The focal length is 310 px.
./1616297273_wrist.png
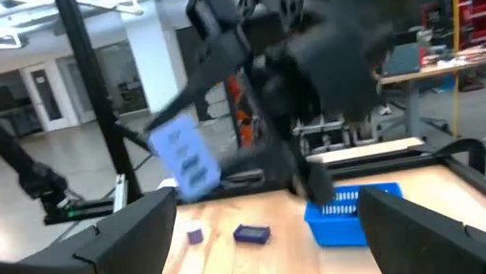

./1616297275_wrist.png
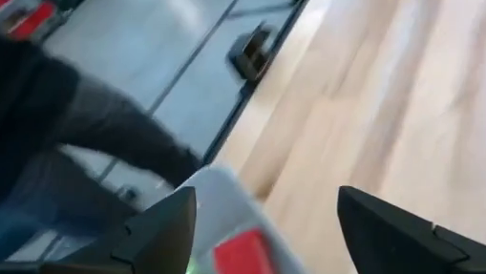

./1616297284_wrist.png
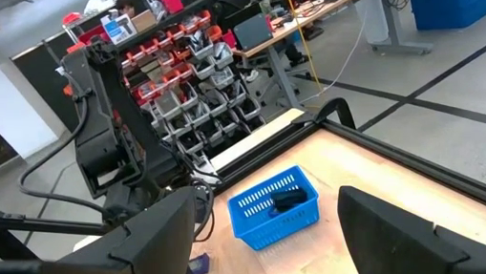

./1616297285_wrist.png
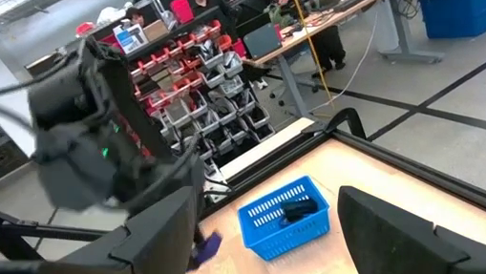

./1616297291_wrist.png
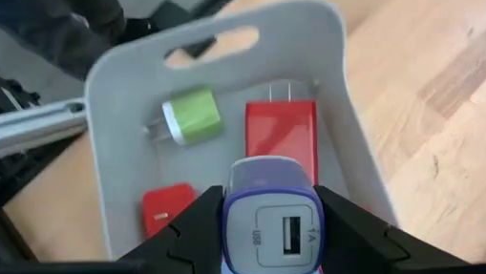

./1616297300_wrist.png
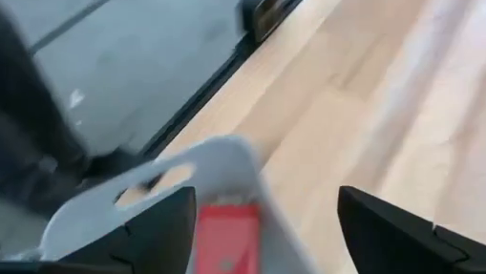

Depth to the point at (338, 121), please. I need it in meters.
Approx. 0.30 m.
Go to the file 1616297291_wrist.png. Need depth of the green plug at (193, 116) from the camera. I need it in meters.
Approx. 0.21 m.
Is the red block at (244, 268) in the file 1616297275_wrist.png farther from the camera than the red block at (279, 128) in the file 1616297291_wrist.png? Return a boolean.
True
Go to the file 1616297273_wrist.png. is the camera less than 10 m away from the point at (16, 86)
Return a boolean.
True
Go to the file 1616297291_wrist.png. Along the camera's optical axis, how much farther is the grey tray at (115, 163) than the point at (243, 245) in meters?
Approx. 0.08 m.
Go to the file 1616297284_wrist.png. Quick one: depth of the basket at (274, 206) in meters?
Approx. 0.59 m.
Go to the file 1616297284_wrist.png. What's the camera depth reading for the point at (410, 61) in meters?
Approx. 2.75 m.
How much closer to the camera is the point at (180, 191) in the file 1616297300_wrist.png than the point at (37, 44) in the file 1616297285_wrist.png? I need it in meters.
4.26 m.
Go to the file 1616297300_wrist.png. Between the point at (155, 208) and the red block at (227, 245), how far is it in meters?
Approx. 0.14 m.
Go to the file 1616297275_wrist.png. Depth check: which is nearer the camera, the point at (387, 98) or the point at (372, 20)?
The point at (387, 98).
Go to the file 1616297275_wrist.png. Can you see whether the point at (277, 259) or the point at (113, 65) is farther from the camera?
The point at (113, 65).
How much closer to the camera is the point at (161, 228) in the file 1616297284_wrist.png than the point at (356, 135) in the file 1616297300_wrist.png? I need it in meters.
0.21 m.
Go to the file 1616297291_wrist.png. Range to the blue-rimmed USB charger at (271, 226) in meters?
Approx. 0.08 m.
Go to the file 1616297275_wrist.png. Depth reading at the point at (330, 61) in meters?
Approx. 0.37 m.
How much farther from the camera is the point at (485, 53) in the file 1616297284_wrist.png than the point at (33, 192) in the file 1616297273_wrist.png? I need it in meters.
1.56 m.
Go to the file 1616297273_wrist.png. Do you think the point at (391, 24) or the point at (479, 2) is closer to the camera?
The point at (391, 24).
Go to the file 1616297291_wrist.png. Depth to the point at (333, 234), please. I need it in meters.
Approx. 0.08 m.
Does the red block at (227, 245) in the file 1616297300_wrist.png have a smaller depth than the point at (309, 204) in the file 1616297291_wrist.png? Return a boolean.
False
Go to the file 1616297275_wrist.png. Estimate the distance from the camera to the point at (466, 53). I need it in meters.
Approx. 0.29 m.
